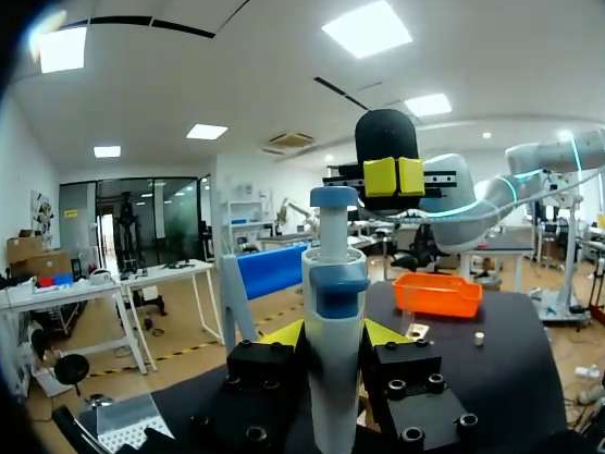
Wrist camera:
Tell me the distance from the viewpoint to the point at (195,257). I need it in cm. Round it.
roughly 553 centimeters
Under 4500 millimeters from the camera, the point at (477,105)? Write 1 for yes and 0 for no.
1
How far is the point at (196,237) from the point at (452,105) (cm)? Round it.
roughly 614 centimeters
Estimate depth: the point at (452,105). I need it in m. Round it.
roughly 2.49 meters
